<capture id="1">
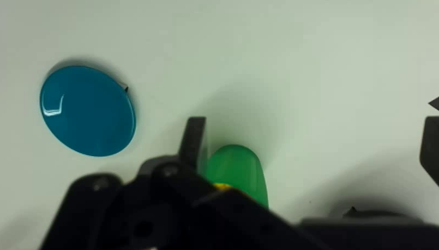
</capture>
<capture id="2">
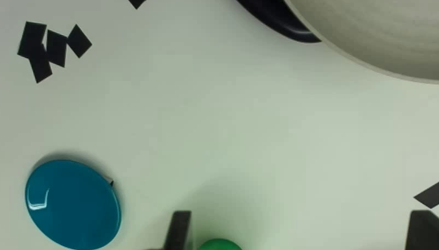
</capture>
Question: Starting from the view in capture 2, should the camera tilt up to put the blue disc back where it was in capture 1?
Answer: No.

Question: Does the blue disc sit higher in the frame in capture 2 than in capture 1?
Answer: No.

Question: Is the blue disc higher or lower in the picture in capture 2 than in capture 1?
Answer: Lower.

